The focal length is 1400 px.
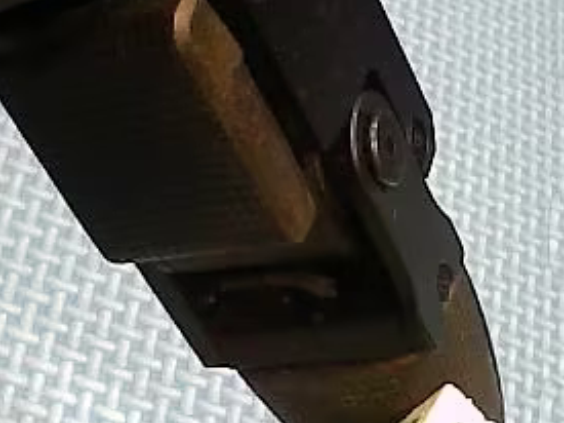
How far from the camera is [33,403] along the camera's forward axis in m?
0.245

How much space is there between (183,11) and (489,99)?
24.7 cm

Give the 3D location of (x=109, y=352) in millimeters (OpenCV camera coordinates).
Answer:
(-32, 26, 256)

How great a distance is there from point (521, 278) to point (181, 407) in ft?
0.307

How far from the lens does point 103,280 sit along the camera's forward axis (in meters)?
0.268

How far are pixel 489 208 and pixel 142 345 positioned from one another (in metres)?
0.098

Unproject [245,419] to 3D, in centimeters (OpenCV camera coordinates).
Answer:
(-0.7, 4.0, 26.5)

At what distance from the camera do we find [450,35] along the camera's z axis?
34.7 cm

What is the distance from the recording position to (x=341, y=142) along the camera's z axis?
114 millimetres

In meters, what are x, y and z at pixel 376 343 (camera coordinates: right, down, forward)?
(0.009, 0.012, 0.128)

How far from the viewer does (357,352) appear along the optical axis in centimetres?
12.9

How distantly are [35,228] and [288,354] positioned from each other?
144 millimetres

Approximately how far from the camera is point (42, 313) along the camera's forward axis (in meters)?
0.255

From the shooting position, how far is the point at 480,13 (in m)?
0.359

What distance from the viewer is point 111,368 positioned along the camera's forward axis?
0.834ft

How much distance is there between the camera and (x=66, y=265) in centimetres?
26.4
